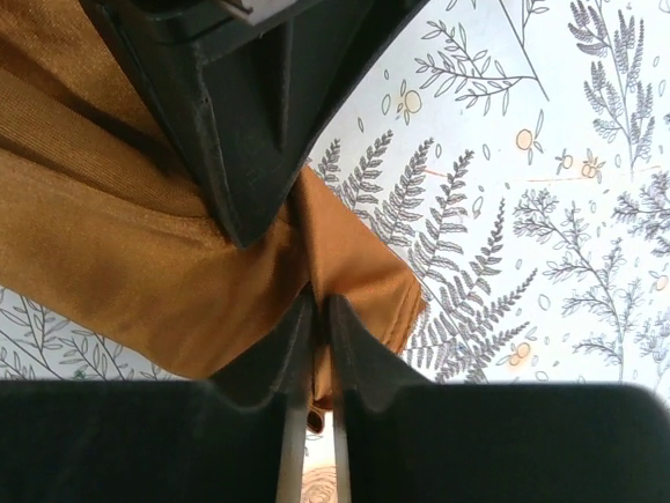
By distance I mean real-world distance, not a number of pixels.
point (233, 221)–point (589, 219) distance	7 inches.
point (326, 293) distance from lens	6 inches.
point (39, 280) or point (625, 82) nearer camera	Point (39, 280).
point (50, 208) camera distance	5 inches.
